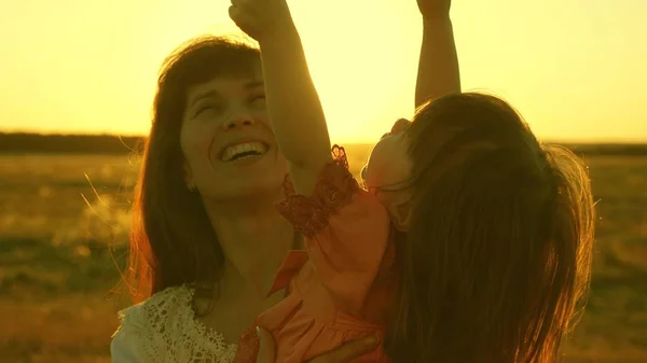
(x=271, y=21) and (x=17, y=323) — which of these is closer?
(x=271, y=21)

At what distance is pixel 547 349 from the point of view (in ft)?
8.64

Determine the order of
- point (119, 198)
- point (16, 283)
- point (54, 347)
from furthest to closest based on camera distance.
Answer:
point (16, 283), point (54, 347), point (119, 198)

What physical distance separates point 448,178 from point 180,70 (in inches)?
54.4

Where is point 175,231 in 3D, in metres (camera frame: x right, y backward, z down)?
(-0.44, -3.64, 0.15)

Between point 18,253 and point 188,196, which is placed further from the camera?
point 18,253

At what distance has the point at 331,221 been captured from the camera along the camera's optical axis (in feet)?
7.83

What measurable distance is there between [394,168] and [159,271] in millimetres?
1489

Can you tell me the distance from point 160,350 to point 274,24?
1.56m

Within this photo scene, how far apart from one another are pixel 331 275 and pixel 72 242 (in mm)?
14292

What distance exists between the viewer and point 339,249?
242 centimetres

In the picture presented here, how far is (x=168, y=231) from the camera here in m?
3.65

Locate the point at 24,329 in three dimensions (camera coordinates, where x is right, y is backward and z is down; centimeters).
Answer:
(-225, -926, 111)

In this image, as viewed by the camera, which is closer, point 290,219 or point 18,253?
point 290,219

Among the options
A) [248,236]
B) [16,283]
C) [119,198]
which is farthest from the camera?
[16,283]

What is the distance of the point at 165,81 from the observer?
3580 millimetres

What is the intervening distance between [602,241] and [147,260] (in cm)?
1348

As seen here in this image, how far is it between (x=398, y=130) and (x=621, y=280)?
1053 centimetres

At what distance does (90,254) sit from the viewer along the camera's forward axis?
14.5 metres

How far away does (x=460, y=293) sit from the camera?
7.97ft

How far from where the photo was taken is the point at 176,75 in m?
3.55

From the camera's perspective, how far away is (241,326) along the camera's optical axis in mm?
3469

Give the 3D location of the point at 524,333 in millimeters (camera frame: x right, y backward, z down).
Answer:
(411, -2518, 311)
